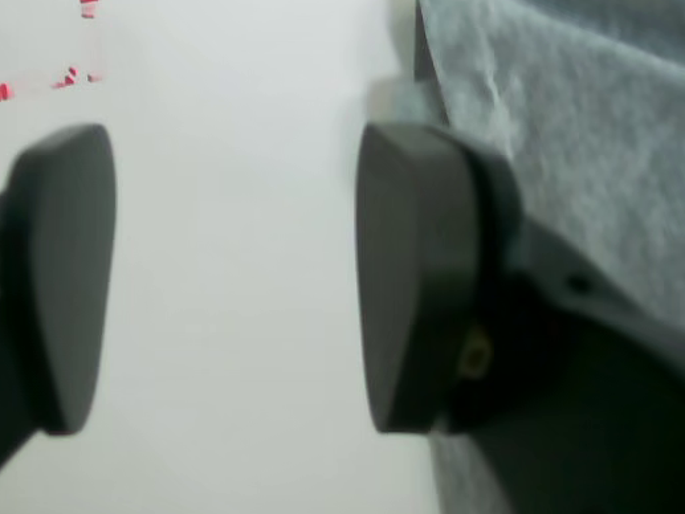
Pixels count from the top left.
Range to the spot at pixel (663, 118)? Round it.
26 centimeters
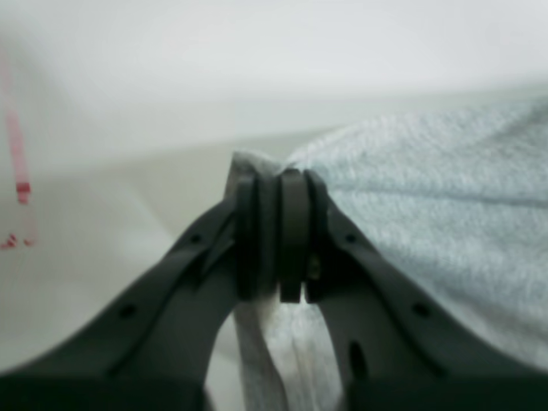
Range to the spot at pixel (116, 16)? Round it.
23 centimeters
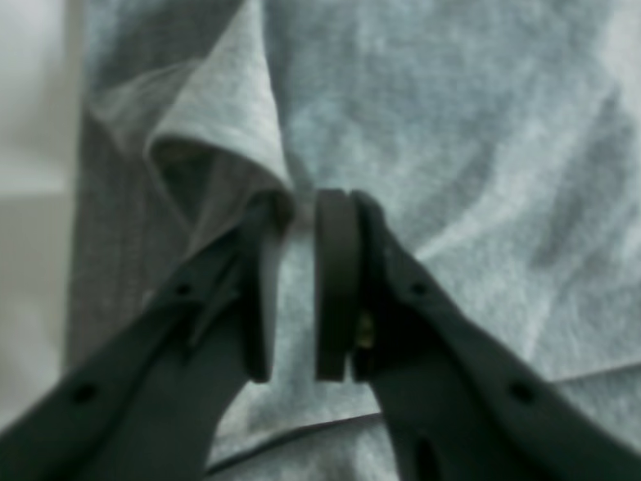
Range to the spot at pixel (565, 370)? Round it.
16 centimeters
